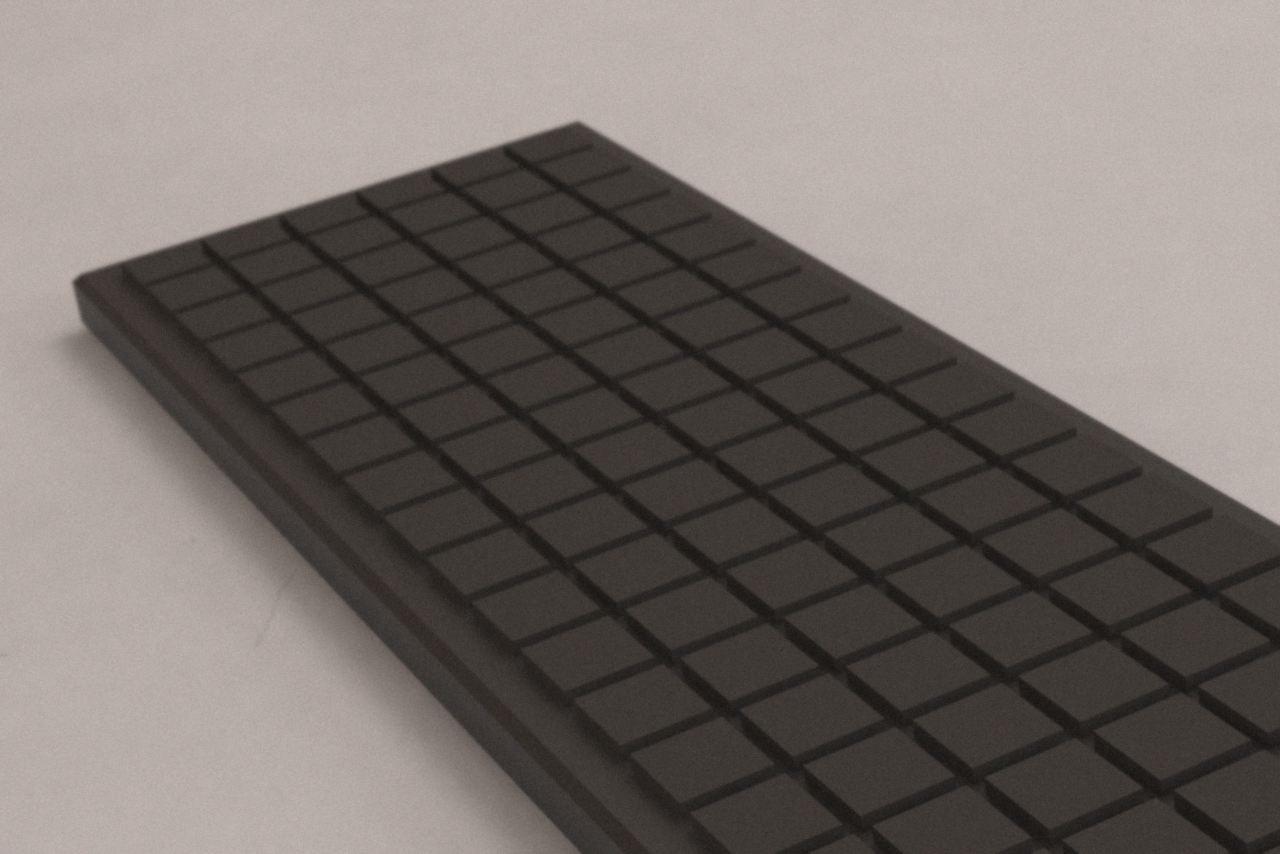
Looking at this photo, is the spot at pixel [396, 541] or the spot at pixel [191, 233] farther from where the picture was taken? Answer: spot at pixel [191, 233]
Looking at this photo, what's the depth of the spot at pixel [521, 440], in inches? A rough figure will do. Leave out the unit. Answer: 20
I need to know which of the spot at pixel [715, 846] and the keyboard at [719, 521] is farther from the camera. Answer: keyboard at [719, 521]
Guess how far the spot at pixel [615, 736] is from the lens. Give it in inches. A rough figure will do. Leave out the unit. Answer: 16
What distance is the spot at pixel [483, 647] from the camera at, in inches? A rough figure will do. Leave out the unit. Answer: 18
